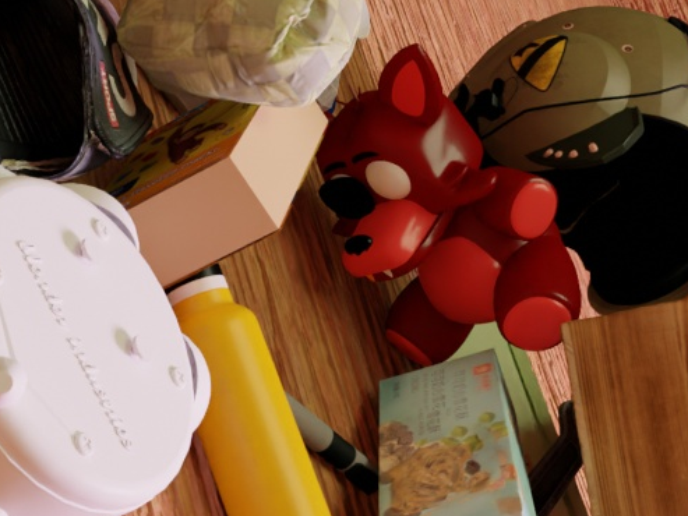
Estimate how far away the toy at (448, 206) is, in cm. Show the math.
Opposite edges: (334, 116), (554, 346)
Physical span ~ 19.5 cm
Apparent span = sqrt((554 - 334)**2 + (346 - 116)**2) = 318 px
Focal length ~ 1280 px
Depth = focal length * physical span / apparent span = 1280 * 19.5 / 318 = 78.5 cm
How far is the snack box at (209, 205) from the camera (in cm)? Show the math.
Opposite edges: (135, 225), (327, 118)
Physical span ~ 10.4 cm
Apparent span = sqrt((327 - 135)**2 + (225 - 118)**2) = 220 px
Depth = focal length * physical span / apparent span = 1280 * 10.4 / 220 = 60.5 cm
